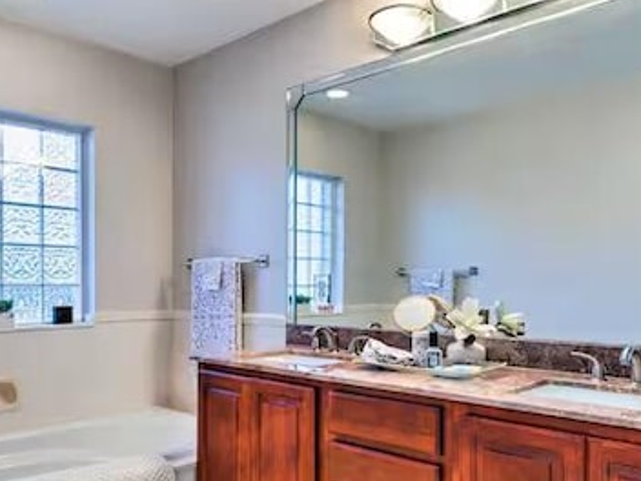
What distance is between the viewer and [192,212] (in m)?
3.36

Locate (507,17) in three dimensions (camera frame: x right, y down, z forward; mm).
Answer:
(636, -761, 2217)

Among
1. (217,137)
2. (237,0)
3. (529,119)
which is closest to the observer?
(529,119)

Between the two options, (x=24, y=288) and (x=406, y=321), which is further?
(x=24, y=288)

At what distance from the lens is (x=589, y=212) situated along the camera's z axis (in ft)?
6.83

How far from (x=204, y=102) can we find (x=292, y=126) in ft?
2.30

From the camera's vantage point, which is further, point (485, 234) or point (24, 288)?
point (24, 288)

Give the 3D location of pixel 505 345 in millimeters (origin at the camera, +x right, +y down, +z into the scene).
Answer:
(648, 373, 2184)

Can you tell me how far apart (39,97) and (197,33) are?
0.83m

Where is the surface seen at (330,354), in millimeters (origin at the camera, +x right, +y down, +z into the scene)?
(39, 488, 2591)

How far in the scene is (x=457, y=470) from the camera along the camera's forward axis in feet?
5.40

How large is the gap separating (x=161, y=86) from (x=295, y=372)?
210cm

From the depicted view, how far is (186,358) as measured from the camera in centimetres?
334

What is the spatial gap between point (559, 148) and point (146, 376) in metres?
2.38

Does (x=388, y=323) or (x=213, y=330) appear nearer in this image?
(x=388, y=323)

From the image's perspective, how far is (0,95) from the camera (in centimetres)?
284

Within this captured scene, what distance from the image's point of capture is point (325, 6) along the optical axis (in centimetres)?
275

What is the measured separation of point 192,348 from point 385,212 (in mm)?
1339

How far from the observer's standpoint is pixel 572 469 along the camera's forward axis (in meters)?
1.45

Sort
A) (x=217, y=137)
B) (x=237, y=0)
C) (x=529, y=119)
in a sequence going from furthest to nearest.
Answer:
(x=217, y=137) > (x=237, y=0) > (x=529, y=119)

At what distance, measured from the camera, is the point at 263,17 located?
2900mm

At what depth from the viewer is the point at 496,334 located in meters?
2.19

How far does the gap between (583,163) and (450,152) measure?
1.70 ft
